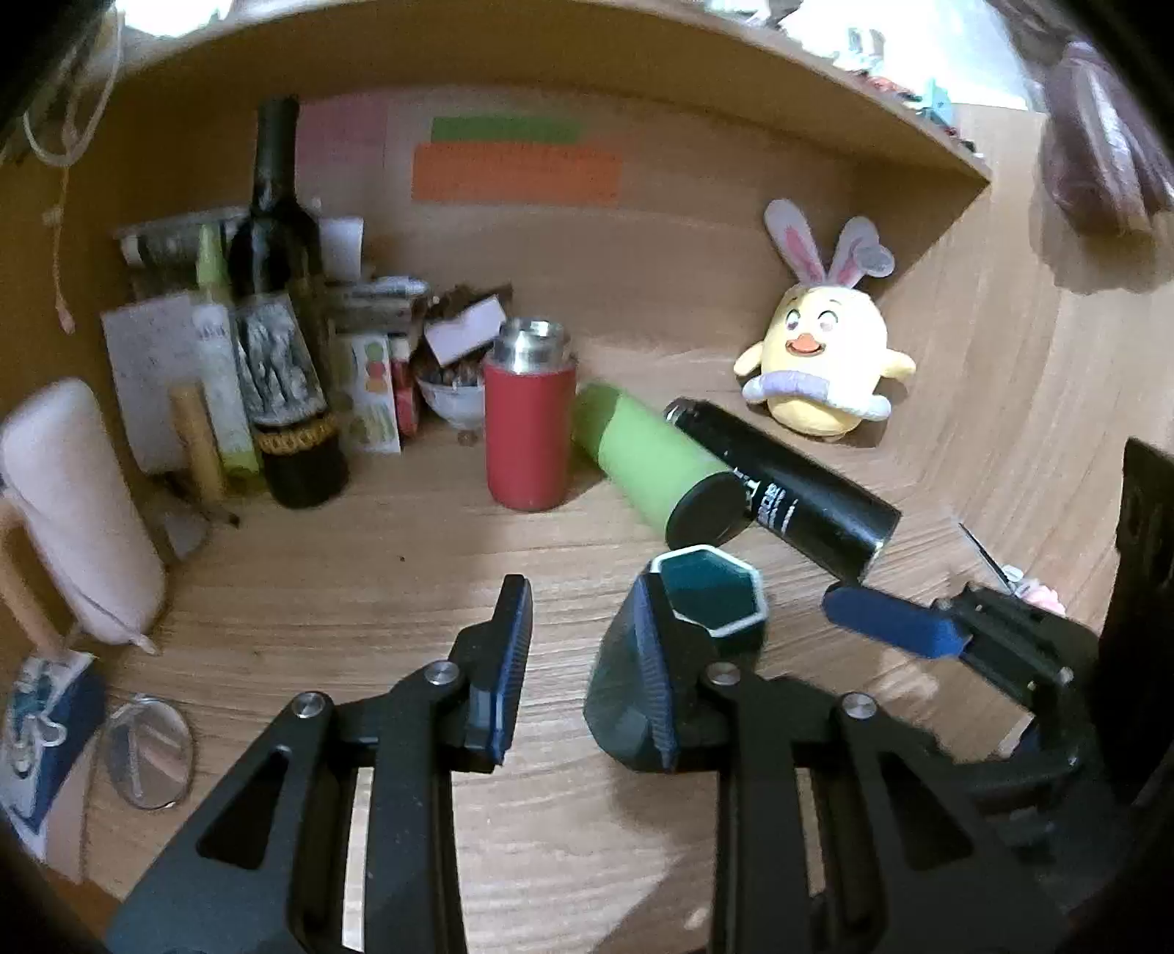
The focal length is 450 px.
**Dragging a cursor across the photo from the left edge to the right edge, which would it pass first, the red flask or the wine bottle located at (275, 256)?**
the wine bottle

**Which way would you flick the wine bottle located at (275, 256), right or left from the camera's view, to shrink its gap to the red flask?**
right

